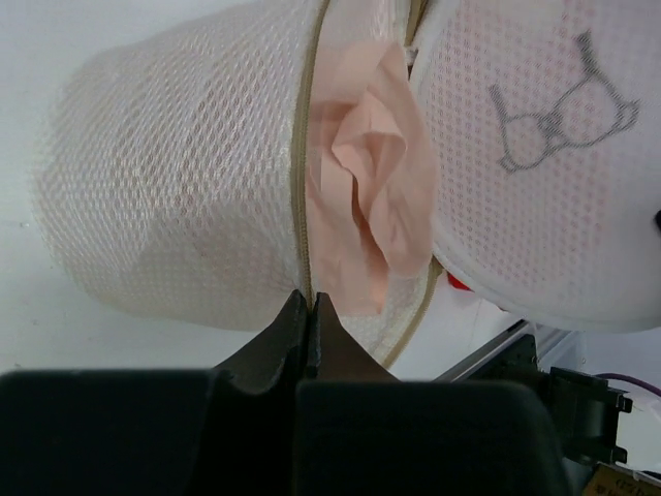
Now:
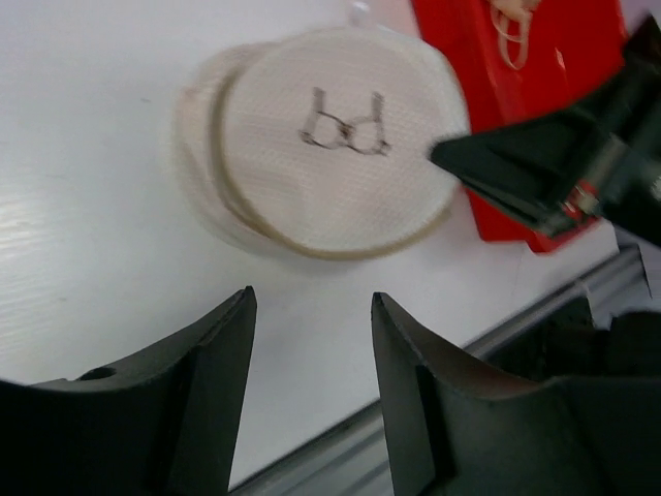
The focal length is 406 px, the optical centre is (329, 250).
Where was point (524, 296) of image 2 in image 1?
[481, 335]
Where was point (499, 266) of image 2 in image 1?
[462, 308]
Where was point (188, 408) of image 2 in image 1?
on the gripper
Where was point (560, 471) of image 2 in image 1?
on the gripper
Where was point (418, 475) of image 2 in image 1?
on the gripper
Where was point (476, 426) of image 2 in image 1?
on the gripper
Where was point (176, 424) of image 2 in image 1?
on the gripper
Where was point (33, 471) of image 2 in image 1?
on the gripper
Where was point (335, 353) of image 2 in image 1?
hidden
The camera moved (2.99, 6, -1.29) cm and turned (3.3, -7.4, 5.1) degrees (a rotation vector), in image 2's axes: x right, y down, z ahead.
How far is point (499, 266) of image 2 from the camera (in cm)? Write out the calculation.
Same point in image 1: (462, 308)
Lens distortion: small
Corrected for the turn = (462, 308) rotated by (-3.3, 7.4, -5.1) degrees = (531, 321)
Parallax in y = 321 - 266 = 55 px
Pixels from centre = 321 - 250 = 71 px
Depth = (focal length * move down - pixels from centre * move ahead) / parallax = (406 * 6 - 71 * (-1.29)) / 55 = (2436 - (-91.59)) / 55 = 2527.59 / 55 = 46.0 cm
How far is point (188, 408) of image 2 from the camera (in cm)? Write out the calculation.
Same point in image 1: it moves with the camera, so can't triangulate
Estimated depth ~ 8.1 cm
